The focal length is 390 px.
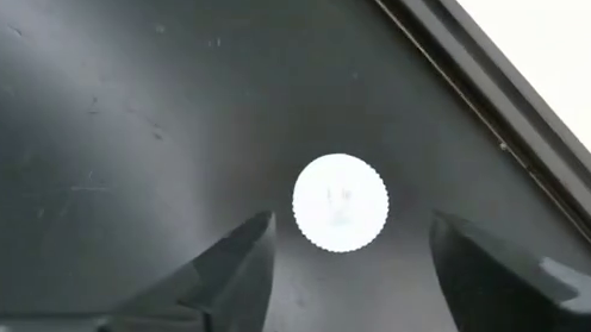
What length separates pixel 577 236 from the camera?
0.176 metres

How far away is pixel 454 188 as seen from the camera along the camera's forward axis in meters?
0.178

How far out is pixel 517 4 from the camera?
0.175 m

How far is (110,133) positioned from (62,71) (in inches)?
1.45

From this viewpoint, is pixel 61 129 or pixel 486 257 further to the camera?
pixel 61 129

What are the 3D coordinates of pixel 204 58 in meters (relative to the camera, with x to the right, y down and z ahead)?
(-0.042, -0.050, 0.184)

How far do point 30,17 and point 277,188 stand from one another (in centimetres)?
14.1

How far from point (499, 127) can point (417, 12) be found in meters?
0.066

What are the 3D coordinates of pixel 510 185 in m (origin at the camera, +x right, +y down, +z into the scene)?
(0.103, 0.009, 0.177)

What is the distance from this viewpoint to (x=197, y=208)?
0.610 ft

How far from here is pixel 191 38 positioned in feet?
0.606

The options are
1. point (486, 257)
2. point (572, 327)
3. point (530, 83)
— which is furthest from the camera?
point (530, 83)

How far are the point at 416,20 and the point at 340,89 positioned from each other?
0.046 m

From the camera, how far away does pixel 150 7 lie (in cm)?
18.6

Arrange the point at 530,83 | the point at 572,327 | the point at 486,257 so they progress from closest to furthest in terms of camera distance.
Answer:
the point at 572,327 → the point at 486,257 → the point at 530,83

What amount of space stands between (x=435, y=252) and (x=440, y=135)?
9.2 centimetres

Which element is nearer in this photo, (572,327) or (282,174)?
(572,327)

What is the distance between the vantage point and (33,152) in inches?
7.50

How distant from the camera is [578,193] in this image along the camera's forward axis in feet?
0.548

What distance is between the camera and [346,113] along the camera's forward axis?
181mm

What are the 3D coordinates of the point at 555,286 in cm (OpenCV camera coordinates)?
(4.4, 2.0, 6.1)

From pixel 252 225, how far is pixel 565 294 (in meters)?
0.065

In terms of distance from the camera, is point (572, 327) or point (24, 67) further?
point (24, 67)
